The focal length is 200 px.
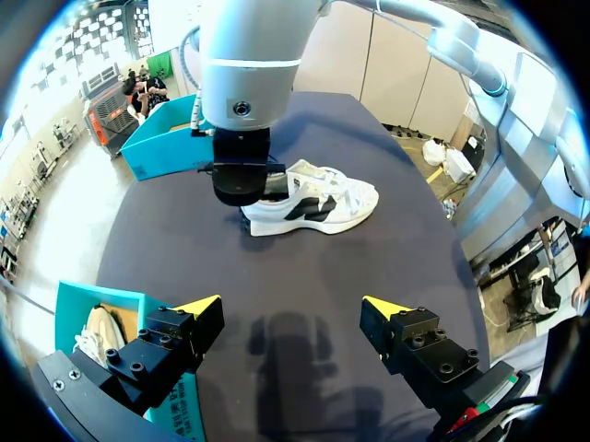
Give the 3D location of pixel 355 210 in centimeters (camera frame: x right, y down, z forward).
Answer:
(12.1, -2.9, 37.0)

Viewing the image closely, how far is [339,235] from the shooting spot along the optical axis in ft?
1.286

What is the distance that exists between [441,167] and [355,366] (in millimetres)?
2571

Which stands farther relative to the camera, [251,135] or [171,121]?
[171,121]

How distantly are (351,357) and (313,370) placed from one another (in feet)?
0.216

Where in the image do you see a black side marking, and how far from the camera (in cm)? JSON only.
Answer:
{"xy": [304, 210], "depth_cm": 34.8}

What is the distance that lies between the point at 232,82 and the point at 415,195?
0.523 meters

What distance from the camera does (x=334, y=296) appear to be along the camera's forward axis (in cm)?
32.2

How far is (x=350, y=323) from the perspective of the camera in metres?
0.293

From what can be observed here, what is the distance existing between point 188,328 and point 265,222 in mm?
303

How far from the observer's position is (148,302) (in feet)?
0.585

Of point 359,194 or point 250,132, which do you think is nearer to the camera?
point 250,132

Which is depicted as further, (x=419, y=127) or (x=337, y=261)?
(x=419, y=127)

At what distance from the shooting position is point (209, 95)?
137 mm

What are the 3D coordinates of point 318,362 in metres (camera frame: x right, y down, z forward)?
(0.040, 0.221, 0.256)

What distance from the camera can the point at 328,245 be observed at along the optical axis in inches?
14.93

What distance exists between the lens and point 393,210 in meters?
0.433

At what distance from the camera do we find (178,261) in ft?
1.149
